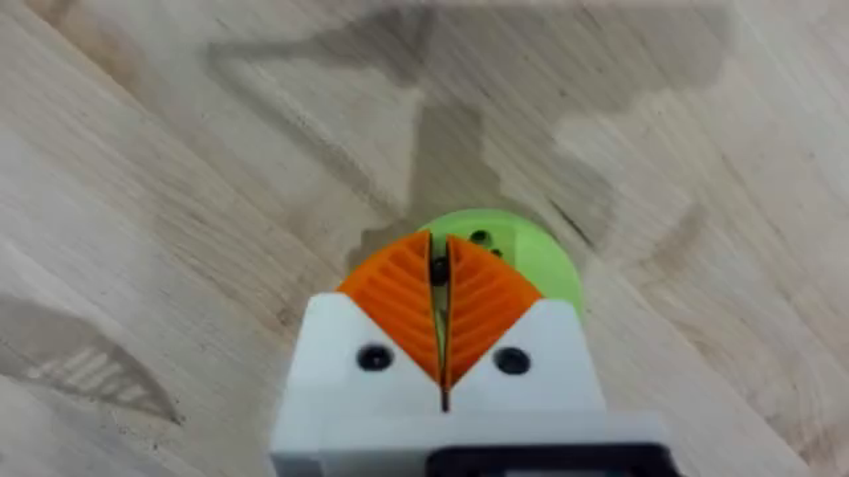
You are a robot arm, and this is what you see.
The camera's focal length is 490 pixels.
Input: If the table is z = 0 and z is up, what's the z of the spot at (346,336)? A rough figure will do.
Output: 4 inches
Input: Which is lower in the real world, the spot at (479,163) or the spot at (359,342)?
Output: the spot at (479,163)
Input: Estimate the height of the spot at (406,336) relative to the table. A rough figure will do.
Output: 4 inches
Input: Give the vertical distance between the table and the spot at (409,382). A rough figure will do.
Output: 5 inches
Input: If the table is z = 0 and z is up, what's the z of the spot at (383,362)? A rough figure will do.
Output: 4 inches
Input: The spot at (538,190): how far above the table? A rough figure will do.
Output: 0 inches
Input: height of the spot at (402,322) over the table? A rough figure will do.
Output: 4 inches
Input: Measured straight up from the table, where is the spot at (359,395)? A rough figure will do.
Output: 5 inches
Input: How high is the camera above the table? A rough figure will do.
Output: 8 inches
